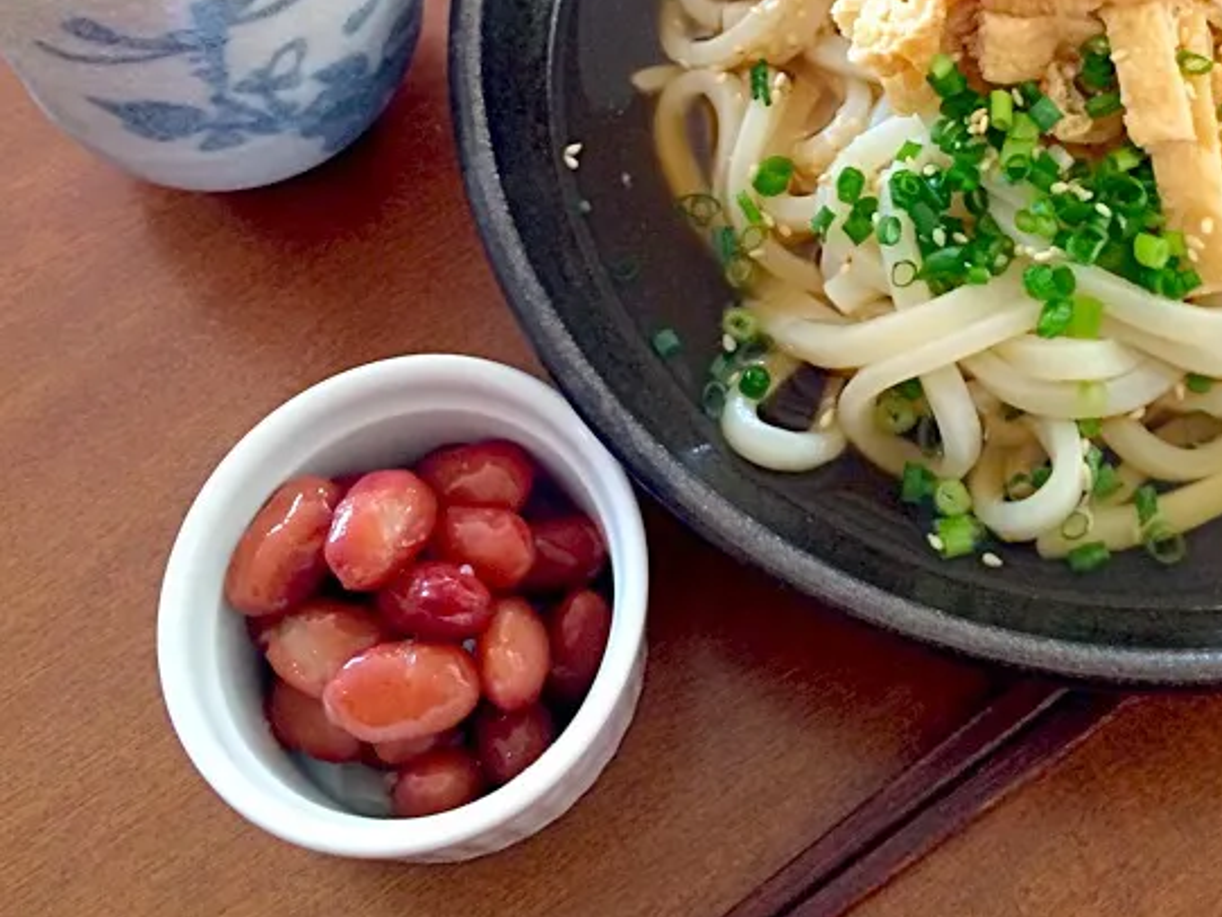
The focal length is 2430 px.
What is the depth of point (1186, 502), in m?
0.467
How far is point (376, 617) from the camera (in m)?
0.424
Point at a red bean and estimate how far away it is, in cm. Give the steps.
Position in the image: (403, 692)
Opposite edges: (324, 703), (477, 680)
Size in the image = √((477 - 324)² + (703 - 680)²) = 155 px
Real size ≈ 2.6 cm
Distance = focal length × real size / size in the image = 2430 × 2.6 / 155 = 40.8 cm
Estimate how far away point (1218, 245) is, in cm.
46.6
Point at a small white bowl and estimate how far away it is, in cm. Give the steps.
Position in the image: (348, 448)
Opposite edges: (267, 827), (511, 371)
Size in the image = √((511 - 267)² + (827 - 371)²) = 517 px
Real size ≈ 9.0 cm
Distance = focal length × real size / size in the image = 2430 × 9.0 / 517 = 42.3 cm
